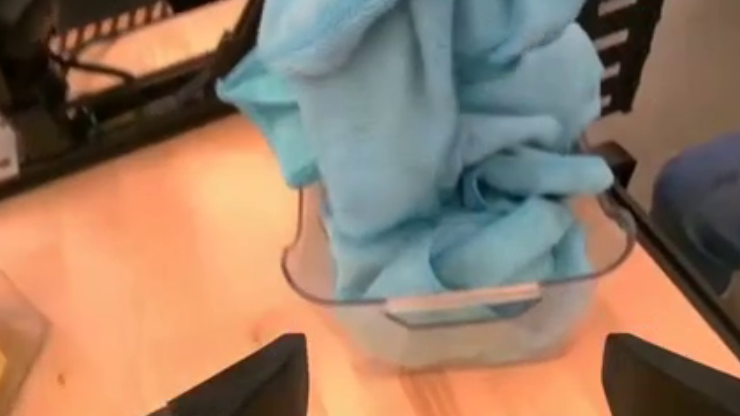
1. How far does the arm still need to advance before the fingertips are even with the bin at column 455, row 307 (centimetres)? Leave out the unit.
16
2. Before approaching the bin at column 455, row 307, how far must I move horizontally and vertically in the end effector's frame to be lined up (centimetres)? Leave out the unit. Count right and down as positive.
(1, 6)
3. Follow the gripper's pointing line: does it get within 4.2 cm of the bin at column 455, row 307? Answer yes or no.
No.
